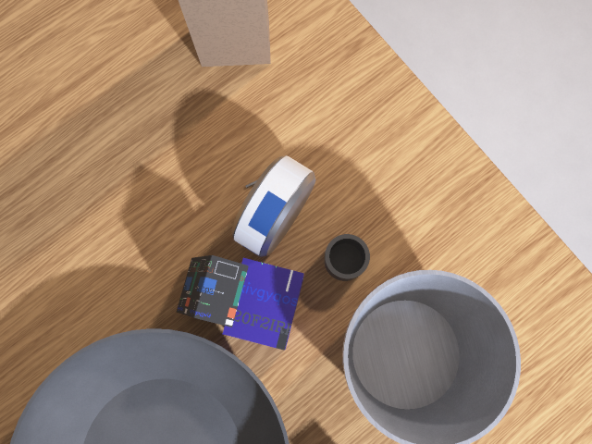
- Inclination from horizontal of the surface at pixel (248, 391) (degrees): 46
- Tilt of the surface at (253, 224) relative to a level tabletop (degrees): 38
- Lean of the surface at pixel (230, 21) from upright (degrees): 0
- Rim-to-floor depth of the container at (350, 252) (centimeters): 3
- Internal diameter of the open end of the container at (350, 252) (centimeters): 3
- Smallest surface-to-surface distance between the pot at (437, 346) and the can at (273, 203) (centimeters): 9
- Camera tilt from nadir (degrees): 10
